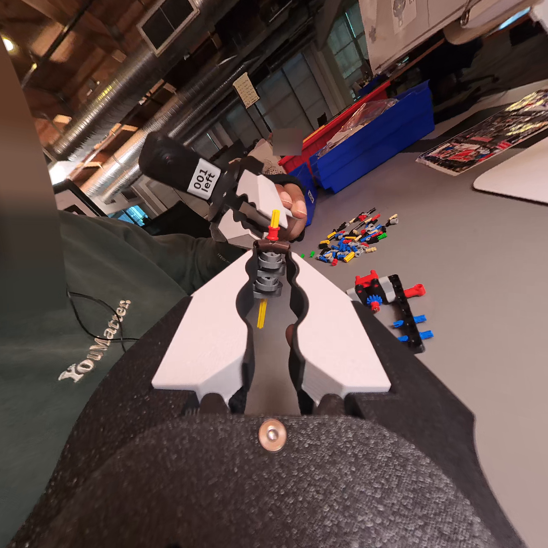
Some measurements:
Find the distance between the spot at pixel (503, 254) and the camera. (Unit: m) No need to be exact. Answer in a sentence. From where the picture was taken, the spot at pixel (503, 254) is about 0.19 meters away.
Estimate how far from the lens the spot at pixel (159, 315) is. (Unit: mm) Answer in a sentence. The z-distance from the camera to the spot at pixel (159, 315) is 329 millimeters.
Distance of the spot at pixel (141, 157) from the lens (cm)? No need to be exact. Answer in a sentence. The z-distance from the camera to the spot at pixel (141, 157) is 23 centimeters.
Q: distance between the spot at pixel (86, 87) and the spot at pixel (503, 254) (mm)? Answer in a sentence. The straight-line distance between the spot at pixel (86, 87) and the spot at pixel (503, 254) is 5154 millimeters.
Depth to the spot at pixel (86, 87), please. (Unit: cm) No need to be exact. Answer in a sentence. Looking through the camera, the spot at pixel (86, 87) is about 340 centimeters away.
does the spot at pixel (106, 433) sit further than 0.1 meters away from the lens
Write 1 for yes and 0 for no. 0
